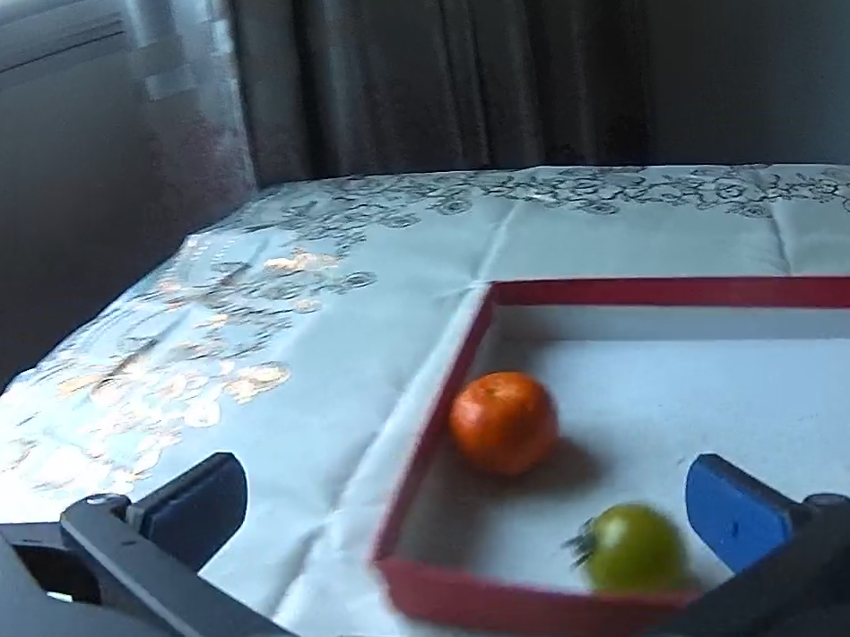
Q: left or right: which way does the orange at [505, 424] go to reach the red tray at [756, 291]?
A: right
Q: Going by the photo, to move the orange at [505, 424] to where the green tomato at [635, 546] is, would you go right or left?
A: right
Q: Is the orange at [505, 424] narrow enough for the fingers, given they open to 0.02 metres? (yes/no)
A: no
Q: If the robot picked up the green tomato at [635, 546] and set it down at the red tray at [756, 291], would the object move farther from the camera or closer to the camera?
A: farther
Q: Is the red tray at [756, 291] down or up from the orange at [505, 424], going by the image?
A: up
Q: To get the green tomato at [635, 546] to the orange at [505, 424], which way does it have to go in the frame: down or up?
A: up
